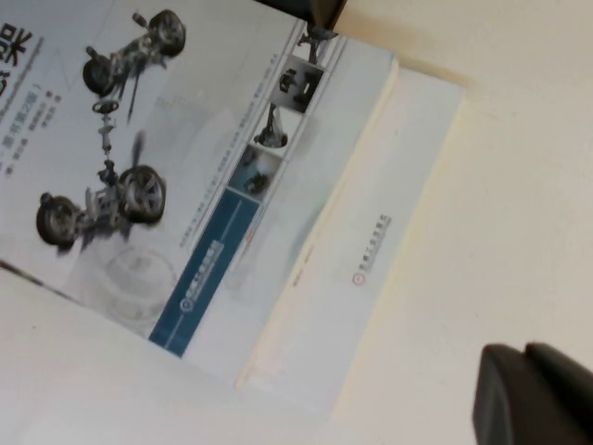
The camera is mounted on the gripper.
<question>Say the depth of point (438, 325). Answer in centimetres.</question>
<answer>28.3 cm</answer>
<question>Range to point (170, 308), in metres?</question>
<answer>0.283 m</answer>
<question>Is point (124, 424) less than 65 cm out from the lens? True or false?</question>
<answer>true</answer>
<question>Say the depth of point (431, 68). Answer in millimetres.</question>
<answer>297 mm</answer>
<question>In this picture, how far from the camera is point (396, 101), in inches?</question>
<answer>11.6 in</answer>
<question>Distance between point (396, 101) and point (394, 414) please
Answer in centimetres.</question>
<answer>16.0 cm</answer>
